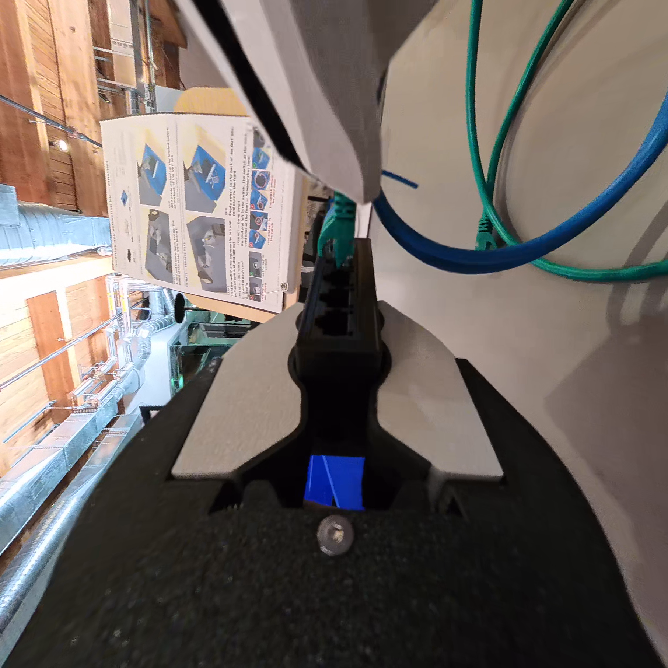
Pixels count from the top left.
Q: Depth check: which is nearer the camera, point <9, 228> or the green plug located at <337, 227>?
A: the green plug located at <337, 227>
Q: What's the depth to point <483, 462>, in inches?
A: 2.5 inches
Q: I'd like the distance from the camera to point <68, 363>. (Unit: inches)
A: 149.0 inches
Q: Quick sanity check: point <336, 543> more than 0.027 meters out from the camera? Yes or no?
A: yes
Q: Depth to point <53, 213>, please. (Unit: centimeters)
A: 257.5 centimeters
